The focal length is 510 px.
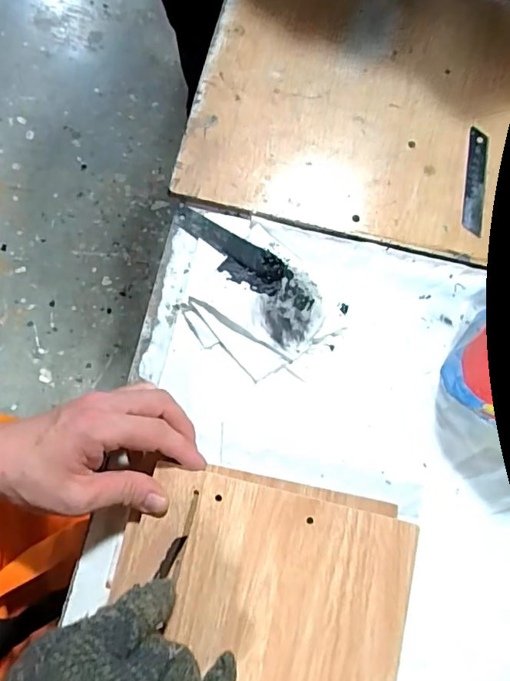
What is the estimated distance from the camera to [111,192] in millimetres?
1300

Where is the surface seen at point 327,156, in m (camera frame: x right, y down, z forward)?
(0.062, -0.156, 0.431)

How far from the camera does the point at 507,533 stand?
1.222ft

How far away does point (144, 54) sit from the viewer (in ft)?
4.43

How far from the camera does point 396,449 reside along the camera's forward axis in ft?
1.27

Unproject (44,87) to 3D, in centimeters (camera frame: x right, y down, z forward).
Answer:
(-56.6, -67.9, 136.1)

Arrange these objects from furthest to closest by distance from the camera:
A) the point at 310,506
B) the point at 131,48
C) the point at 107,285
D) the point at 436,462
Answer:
the point at 131,48 > the point at 107,285 > the point at 436,462 > the point at 310,506

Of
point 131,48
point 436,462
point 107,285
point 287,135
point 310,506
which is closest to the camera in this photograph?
point 310,506

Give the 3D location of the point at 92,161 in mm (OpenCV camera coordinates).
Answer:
(-418, -461, 1306)

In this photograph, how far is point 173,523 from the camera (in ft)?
1.11

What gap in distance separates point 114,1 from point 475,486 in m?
1.66

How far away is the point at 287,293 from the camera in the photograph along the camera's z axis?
40.6cm

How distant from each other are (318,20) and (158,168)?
90.0 centimetres

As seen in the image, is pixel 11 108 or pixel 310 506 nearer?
pixel 310 506

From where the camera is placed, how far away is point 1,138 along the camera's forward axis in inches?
52.17

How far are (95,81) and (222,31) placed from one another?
1.06 meters

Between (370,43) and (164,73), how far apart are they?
41.36 inches

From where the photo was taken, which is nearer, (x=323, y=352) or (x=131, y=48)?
(x=323, y=352)

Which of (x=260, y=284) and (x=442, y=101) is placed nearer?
(x=260, y=284)

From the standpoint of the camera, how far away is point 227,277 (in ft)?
1.32

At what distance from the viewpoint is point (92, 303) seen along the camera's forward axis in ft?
4.06

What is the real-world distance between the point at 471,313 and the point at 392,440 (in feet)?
0.40

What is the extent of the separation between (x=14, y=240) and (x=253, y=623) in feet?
3.90
